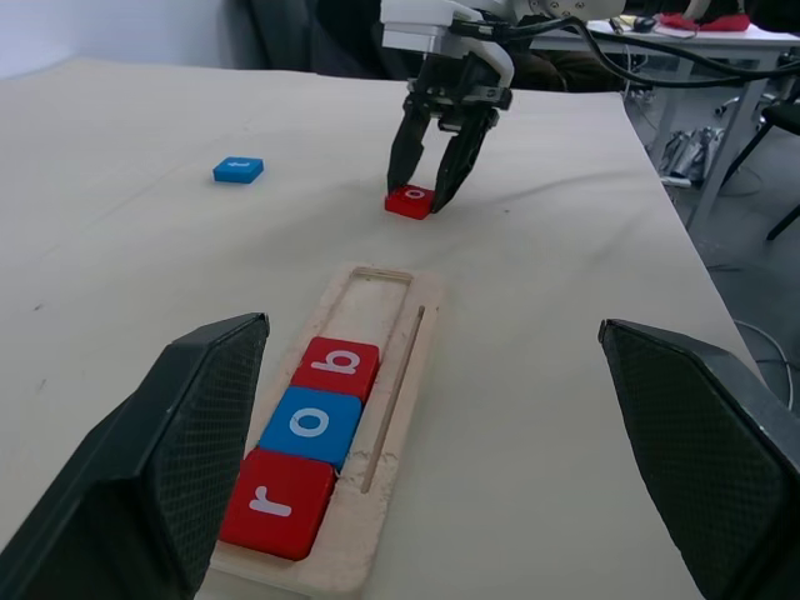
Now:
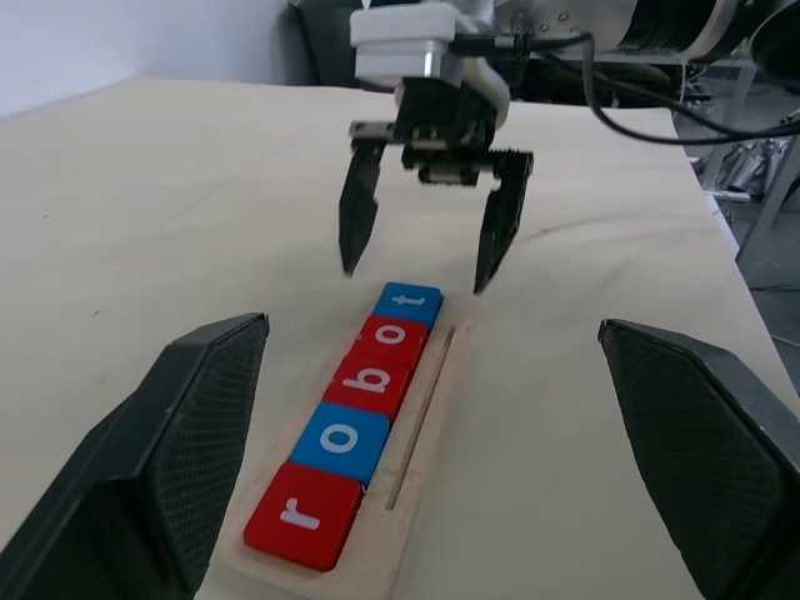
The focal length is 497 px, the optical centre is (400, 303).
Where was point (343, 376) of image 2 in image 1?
[311, 359]
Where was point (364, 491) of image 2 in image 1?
[337, 476]
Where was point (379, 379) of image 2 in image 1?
[348, 360]
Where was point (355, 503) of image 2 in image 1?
[329, 488]
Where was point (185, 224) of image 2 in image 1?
[133, 211]
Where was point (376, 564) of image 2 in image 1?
[354, 549]
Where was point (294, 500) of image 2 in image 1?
[263, 488]
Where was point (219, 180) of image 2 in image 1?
[168, 166]
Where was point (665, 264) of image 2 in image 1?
[623, 242]
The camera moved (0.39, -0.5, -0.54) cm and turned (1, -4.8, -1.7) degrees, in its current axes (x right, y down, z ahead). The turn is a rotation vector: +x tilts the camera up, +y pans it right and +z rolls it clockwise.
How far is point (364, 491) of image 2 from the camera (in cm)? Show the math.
In image 1: (337, 476)
Lens distortion: small
Corrected for the turn = (337, 476) rotated by (-1, 4.8, 1.7) degrees = (373, 483)
Shift in x = 373 - 364 = 9 px, too small to triangulate
Depth ≈ 17.4 cm
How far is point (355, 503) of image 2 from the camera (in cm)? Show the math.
In image 1: (329, 488)
Lens distortion: small
Corrected for the turn = (329, 488) rotated by (-1, 4.8, 1.7) degrees = (365, 495)
Shift in x = 365 - 355 = 10 px
Pixels from centre = 365 - 400 = -35 px
Depth = (focal length × move right - pixels from centre × move ahead) / shift = (497 × 0.39 - (-35) × (-0.54)) / 10 = (193.83 - 18.9) / 10 = 174.93 / 10 = 17.5 cm
